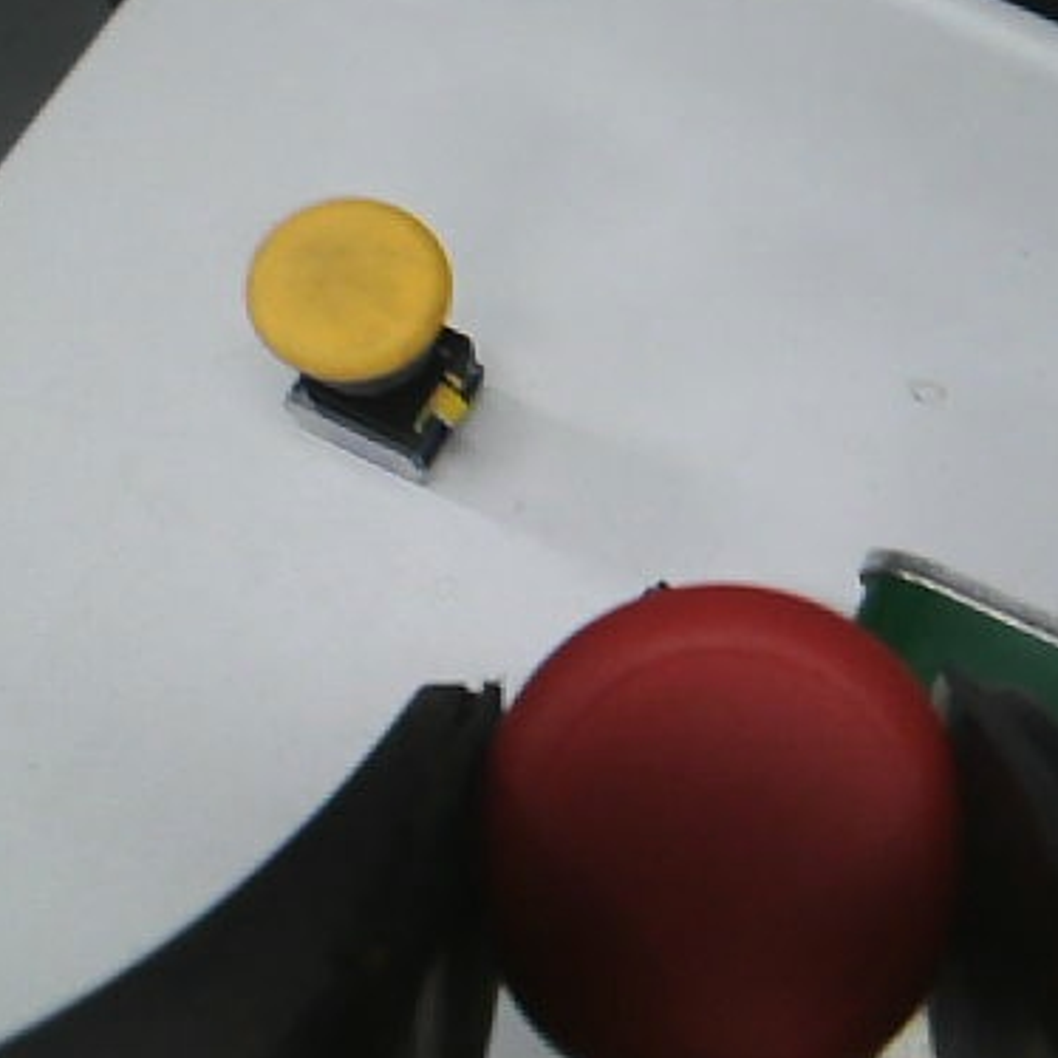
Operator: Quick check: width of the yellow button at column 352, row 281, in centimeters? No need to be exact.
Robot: 4 centimeters
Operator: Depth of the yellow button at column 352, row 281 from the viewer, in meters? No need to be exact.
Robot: 0.26 meters
